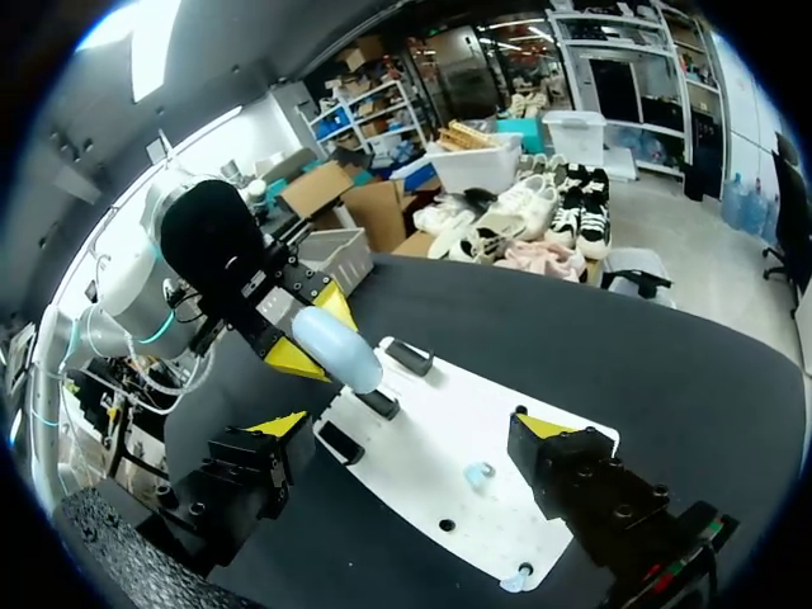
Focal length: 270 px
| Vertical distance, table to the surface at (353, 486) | 0.0 cm |
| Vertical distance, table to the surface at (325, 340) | 17.6 cm |
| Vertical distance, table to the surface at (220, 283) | 21.2 cm |
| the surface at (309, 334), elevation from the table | 17.9 cm |
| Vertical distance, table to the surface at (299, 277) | 18.5 cm |
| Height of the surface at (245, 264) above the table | 20.8 cm |
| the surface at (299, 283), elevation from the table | 18.4 cm |
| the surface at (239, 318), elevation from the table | 18.8 cm |
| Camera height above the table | 25.4 cm |
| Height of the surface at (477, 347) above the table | 0.0 cm |
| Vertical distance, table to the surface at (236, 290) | 20.0 cm |
